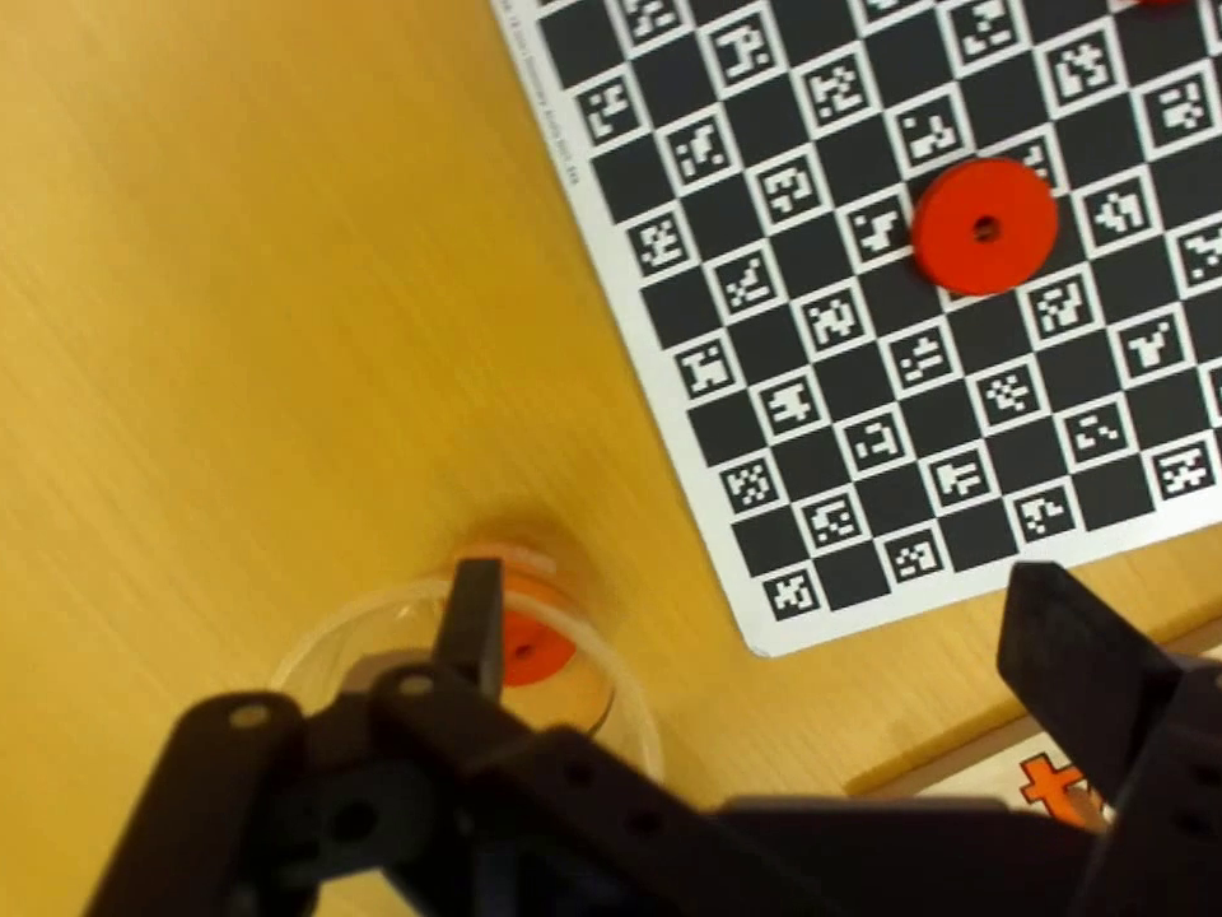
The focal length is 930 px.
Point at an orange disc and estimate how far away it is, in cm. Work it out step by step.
Pixel: (987, 212)
Edge pixels: (913, 227), (1057, 227)
Apparent size = 1057 − 913 = 144 px
True size ≈ 3.8 cm
Depth = focal length × true size ÷ apparent size = 930 × 3.8 ÷ 144 = 24.5 cm
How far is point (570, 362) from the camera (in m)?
0.29
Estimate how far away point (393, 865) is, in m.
0.12
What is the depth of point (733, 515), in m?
0.30
